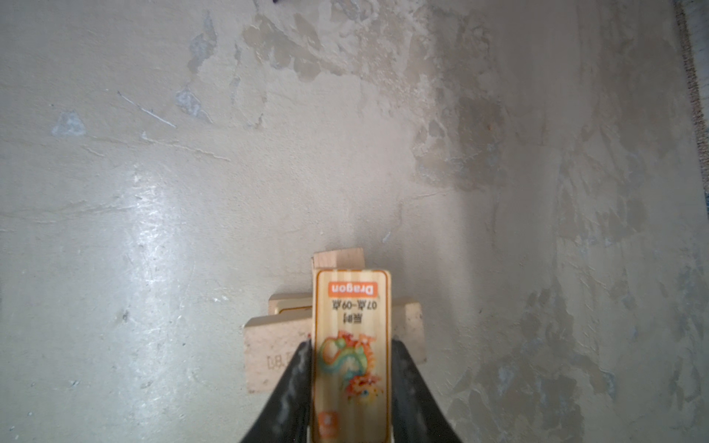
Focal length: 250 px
Could you estimate how far the dragon at (343, 349) is from the fingertips of the gripper (cm)?
0.8 centimetres
